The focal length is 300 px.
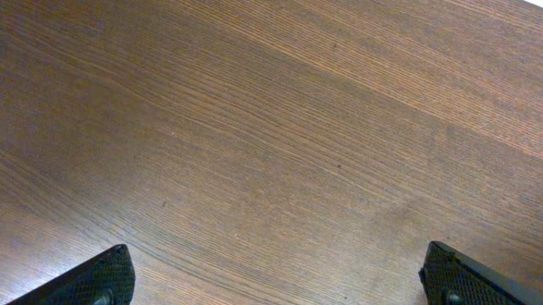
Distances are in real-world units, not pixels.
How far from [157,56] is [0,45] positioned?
0.607 feet

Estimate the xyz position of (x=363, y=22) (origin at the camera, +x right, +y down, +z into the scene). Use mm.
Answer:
(102, -144, 329)

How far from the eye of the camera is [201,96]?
34.1 cm

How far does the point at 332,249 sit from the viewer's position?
0.333 meters

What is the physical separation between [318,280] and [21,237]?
0.347 meters

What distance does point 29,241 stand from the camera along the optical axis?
35.4 cm

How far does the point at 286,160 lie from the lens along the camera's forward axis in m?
0.336

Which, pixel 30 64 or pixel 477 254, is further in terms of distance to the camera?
pixel 30 64

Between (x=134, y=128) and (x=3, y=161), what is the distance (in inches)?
6.32

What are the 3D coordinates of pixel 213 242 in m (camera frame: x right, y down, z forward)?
(-0.066, 0.102, 0.341)

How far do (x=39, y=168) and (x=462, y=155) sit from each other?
0.482 meters

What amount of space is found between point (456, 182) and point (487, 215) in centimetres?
5.1

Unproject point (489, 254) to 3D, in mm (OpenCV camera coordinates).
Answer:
(243, 114, 323)

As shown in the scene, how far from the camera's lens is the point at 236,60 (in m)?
0.338

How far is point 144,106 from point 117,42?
0.262 feet

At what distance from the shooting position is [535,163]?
319mm

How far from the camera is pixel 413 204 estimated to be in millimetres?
327

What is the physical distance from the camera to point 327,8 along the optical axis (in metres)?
0.331

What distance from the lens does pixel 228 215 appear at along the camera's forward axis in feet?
1.115
